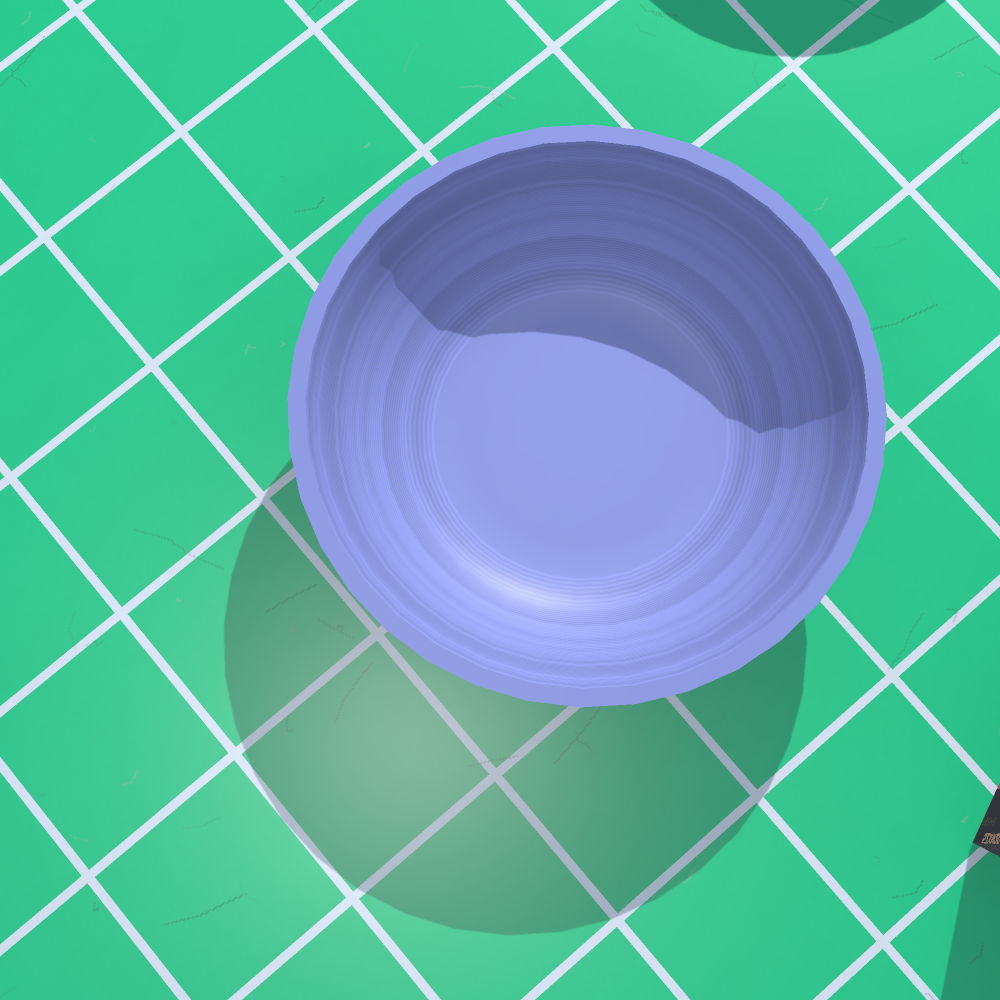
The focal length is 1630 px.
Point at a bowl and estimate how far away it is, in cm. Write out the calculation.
Position in the image: (587, 415)
Edge pixels: (377, 206), (795, 624)
Span in pixels = √((795 - 377)² + (624 - 206)²) = 591 px
True span ≈ 9.9 cm
Distance from the camera = focal length · true span / span in pixels = 1630 · 9.9 / 591 = 27.3 cm
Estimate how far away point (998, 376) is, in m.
0.30
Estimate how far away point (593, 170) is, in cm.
28.5
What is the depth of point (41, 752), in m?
0.28
